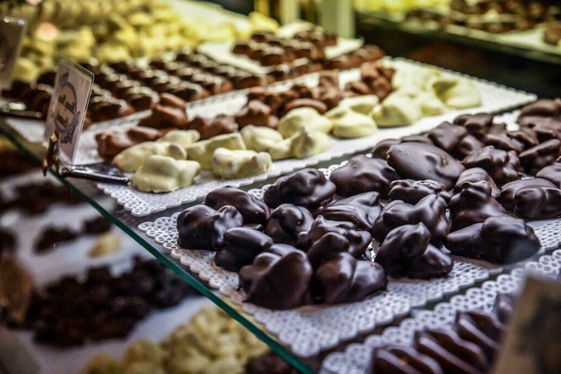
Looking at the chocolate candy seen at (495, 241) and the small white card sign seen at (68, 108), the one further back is the small white card sign.
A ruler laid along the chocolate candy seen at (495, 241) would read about 4.3 centimetres.
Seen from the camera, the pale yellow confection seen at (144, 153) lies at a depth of 58.2 centimetres.
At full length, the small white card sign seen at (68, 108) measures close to 5.5 centimetres.
